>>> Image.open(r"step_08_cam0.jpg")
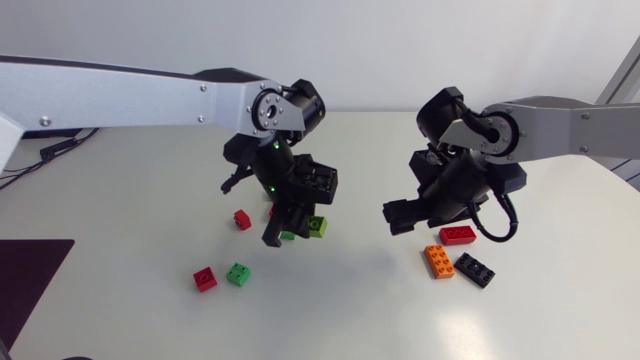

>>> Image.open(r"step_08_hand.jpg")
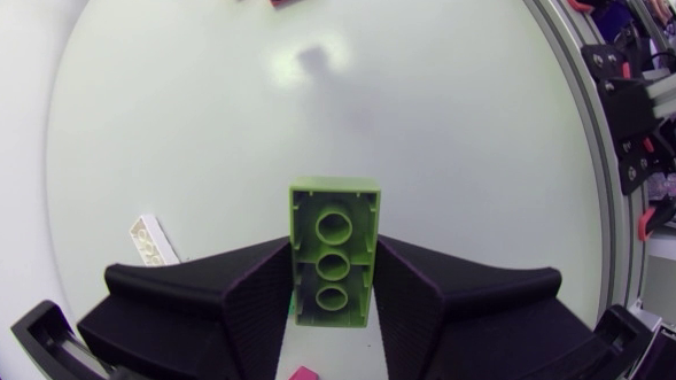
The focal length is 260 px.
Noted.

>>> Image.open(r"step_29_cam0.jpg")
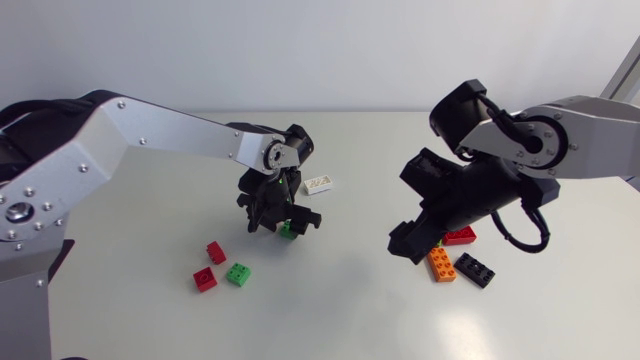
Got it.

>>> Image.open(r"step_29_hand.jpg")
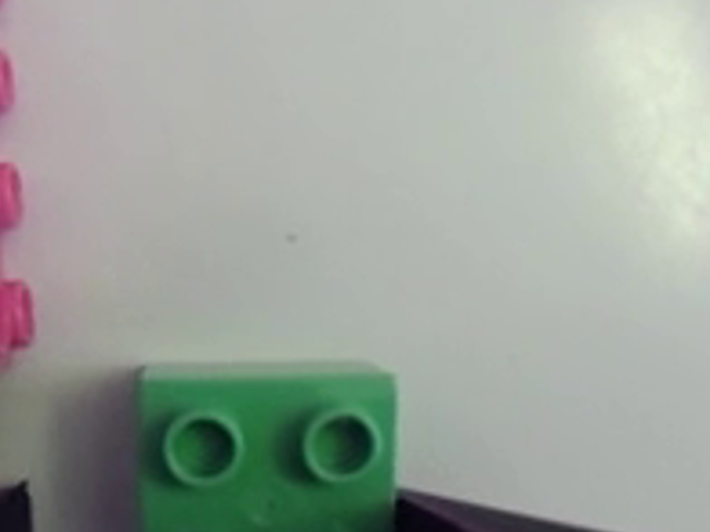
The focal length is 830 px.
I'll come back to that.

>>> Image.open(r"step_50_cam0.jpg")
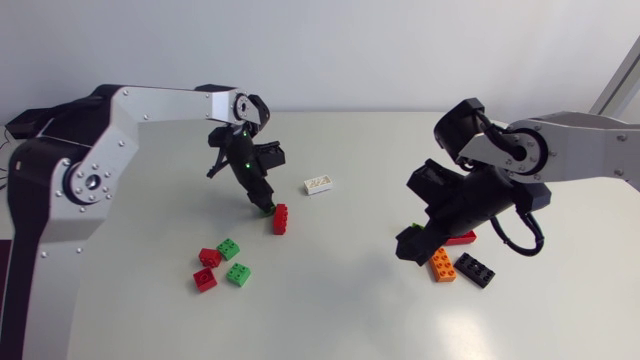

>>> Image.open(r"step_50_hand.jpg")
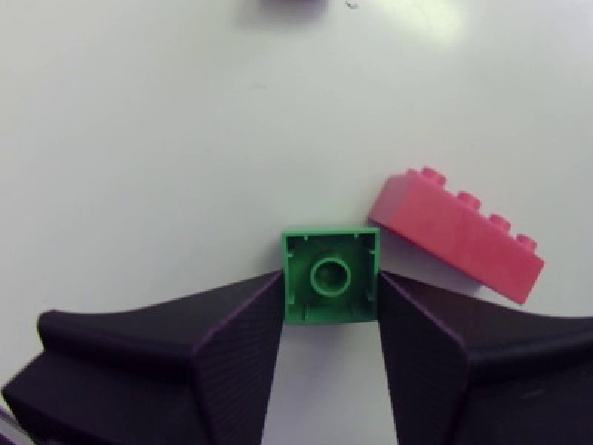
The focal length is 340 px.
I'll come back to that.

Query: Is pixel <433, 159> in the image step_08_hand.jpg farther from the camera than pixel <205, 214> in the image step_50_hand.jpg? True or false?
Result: true
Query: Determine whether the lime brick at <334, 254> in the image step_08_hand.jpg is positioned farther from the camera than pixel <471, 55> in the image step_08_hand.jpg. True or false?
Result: false
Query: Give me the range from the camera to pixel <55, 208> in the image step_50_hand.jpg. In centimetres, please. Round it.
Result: 13 cm
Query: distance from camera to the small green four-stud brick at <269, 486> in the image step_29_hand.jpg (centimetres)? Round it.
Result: 11 cm
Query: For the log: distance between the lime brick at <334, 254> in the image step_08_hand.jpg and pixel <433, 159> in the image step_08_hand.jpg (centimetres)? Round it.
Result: 14 cm
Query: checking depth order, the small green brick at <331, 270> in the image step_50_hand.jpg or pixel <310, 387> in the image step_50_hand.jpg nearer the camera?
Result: the small green brick at <331, 270> in the image step_50_hand.jpg
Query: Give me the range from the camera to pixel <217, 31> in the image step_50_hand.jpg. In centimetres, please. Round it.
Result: 12 cm
